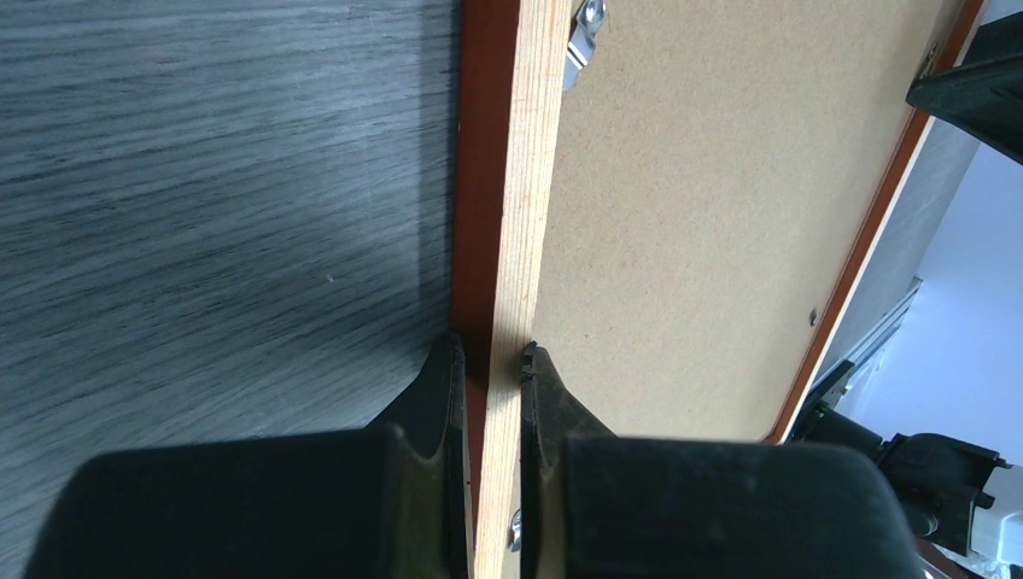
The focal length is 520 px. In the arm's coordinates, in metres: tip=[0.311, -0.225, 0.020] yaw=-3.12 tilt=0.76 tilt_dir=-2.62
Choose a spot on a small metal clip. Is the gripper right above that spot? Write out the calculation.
Small metal clip: pixel (580, 59)
Spot straight below the gripper: (479, 338)
Offset right in the picture: about 0.028 m
Offset up in the picture: about 0.076 m
Picture right, in the arm's axes = (cos(yaw), sin(yaw)) = (cos(-3.12), sin(-3.12)) = (-1.000, -0.022)
Picture up, in the arm's axes = (-sin(yaw), cos(yaw)) = (0.022, -1.000)
Move = offset right * picture right + offset up * picture up = 0.028 * (-1.000, -0.022) + 0.076 * (0.022, -1.000) = (-0.026, -0.077) m
Target = tip + move = (0.311, -0.225) + (-0.026, -0.077) = (0.285, -0.302) m
Length of the move = sqrt((-0.026)^2 + (-0.077)^2) = 0.081 m
Lined up (within 0.02 m)? 0.081 >= 0.02, so no
